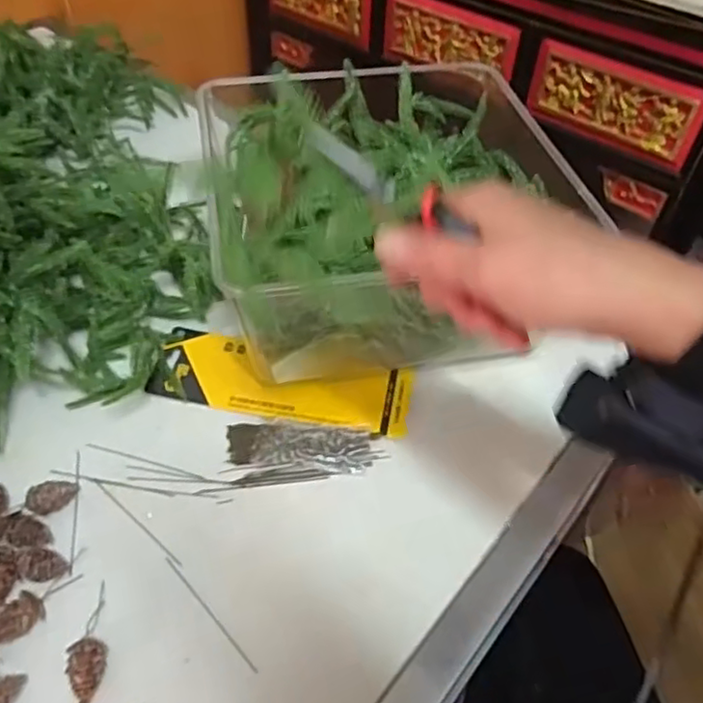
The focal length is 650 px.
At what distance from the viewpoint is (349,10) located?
1.147 m

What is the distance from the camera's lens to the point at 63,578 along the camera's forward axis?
449mm

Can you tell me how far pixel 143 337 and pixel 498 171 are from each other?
0.365 metres

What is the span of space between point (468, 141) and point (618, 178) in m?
0.494

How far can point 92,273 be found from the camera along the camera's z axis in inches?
22.08

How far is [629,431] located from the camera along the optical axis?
0.909 ft

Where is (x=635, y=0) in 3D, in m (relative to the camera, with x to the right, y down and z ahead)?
(0.372, -0.465, 0.848)

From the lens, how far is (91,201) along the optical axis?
2.118ft

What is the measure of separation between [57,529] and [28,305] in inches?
7.15

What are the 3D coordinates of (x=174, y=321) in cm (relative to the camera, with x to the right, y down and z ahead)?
(-16.7, -3.0, 60.1)

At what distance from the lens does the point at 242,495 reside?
0.499 meters

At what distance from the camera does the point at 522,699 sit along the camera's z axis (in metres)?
0.632

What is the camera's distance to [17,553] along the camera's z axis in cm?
44.8

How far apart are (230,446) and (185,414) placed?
0.051 m

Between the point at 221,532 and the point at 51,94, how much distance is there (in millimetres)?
541

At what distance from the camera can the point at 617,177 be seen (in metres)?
1.028

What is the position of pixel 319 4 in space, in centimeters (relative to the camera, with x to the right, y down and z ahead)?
(-6.3, -65.3, 118.4)
